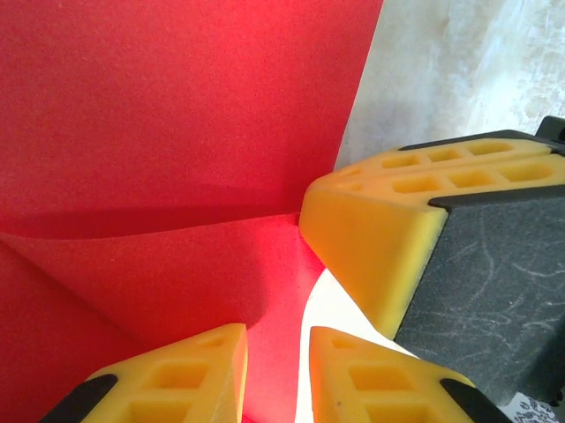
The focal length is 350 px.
**Question:** Need depth of the paper located at (177, 115) from the camera.
**Answer:** 77 millimetres

**Question:** The spot at pixel (453, 196) or the spot at pixel (234, 204): which one is nearer the camera?
**Answer:** the spot at pixel (453, 196)

**Question:** Would the spot at pixel (278, 231) be more than 40 millimetres from the camera in this shot?
**Answer:** yes

